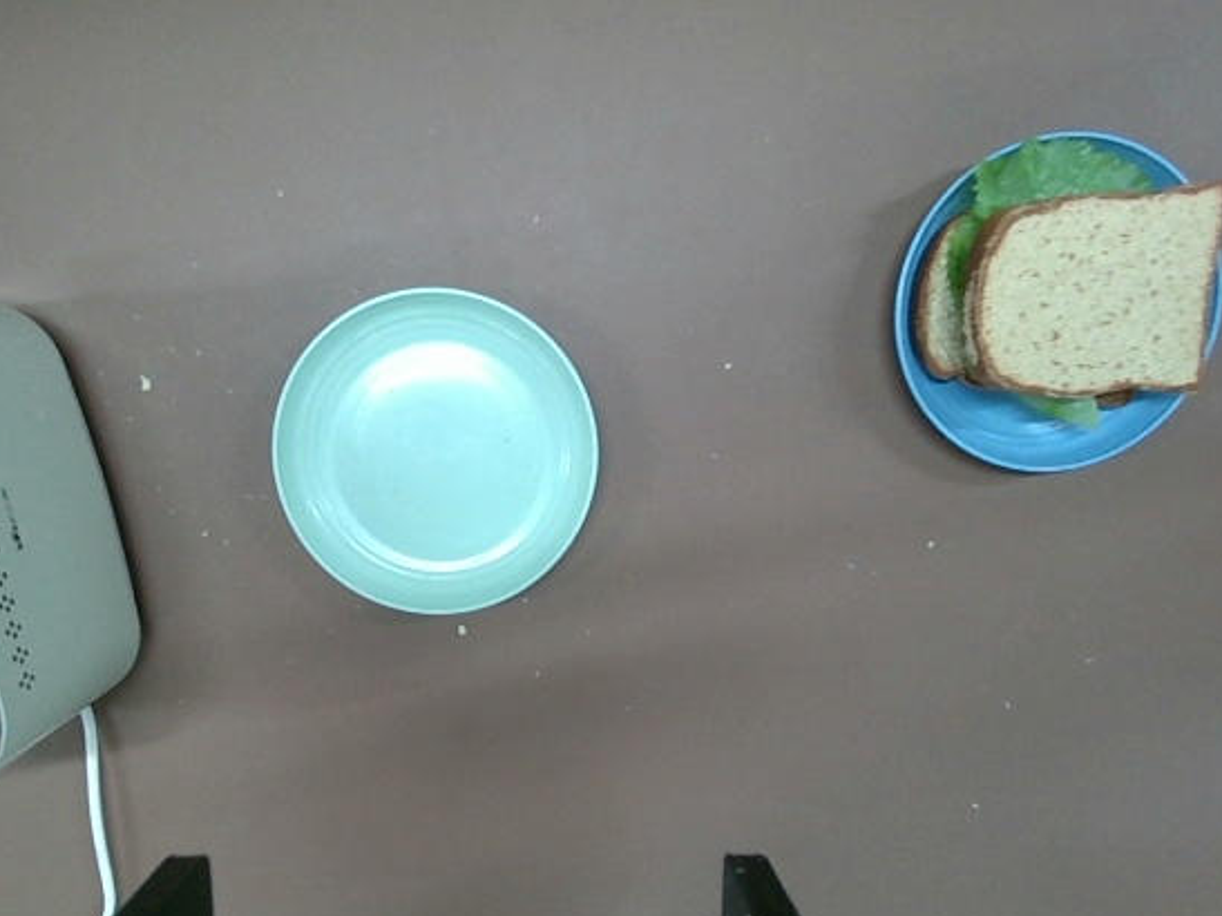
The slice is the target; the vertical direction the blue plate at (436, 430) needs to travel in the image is up.
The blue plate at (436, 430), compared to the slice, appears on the left side in the image.
